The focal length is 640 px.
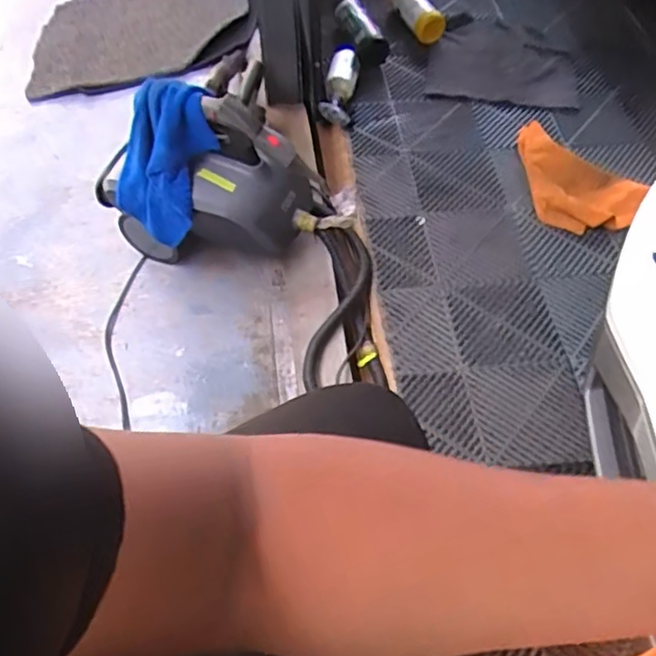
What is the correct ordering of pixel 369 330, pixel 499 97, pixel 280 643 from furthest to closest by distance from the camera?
pixel 499 97 > pixel 369 330 > pixel 280 643

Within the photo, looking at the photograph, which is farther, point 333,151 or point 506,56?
point 506,56

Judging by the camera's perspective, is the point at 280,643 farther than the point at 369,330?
No

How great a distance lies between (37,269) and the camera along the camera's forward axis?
1.396 metres

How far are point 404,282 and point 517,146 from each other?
0.473 m

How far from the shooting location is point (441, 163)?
147.1 centimetres

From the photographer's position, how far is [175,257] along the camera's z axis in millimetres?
1327

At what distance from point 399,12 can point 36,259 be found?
1148 millimetres

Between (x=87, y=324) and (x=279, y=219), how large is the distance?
17.47 inches

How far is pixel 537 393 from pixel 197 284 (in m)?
0.701

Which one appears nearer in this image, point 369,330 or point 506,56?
point 369,330

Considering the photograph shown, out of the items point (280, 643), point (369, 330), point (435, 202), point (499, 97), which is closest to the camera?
point (280, 643)

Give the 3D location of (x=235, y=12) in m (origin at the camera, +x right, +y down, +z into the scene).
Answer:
(-0.258, -0.881, 1.782)

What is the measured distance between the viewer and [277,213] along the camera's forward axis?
1.234 meters

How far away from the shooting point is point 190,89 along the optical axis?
3.632ft

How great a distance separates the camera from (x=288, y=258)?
130.5 centimetres

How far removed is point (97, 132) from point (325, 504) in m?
1.432

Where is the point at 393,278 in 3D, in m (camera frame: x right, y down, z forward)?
(0.132, -0.100, 1.295)

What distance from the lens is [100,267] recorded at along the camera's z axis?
1.366 meters

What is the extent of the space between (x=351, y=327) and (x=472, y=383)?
0.250m

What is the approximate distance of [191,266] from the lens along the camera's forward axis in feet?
4.399

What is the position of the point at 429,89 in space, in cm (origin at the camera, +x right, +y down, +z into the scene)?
(25.9, -60.9, 162.4)

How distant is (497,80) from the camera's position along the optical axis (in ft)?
5.373
